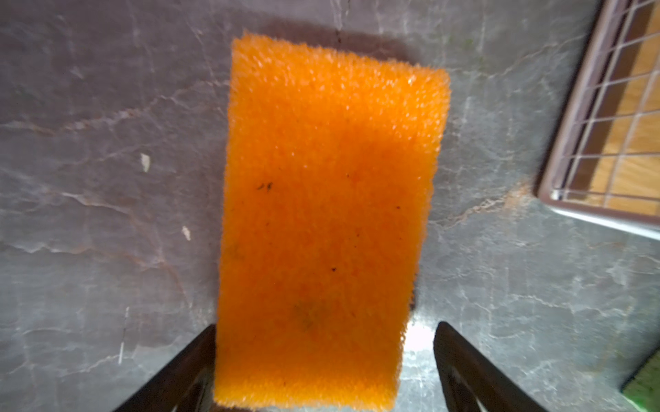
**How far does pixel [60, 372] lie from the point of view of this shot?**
9.8 centimetres

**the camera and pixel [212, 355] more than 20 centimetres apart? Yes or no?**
no

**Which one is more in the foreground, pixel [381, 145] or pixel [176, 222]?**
pixel [381, 145]

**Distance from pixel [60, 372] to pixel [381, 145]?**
15.7 centimetres

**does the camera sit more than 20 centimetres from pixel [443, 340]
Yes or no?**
no

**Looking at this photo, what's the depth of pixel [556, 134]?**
9.9 centimetres

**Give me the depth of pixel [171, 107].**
8.7 centimetres

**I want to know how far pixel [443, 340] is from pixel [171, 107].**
13.1 centimetres

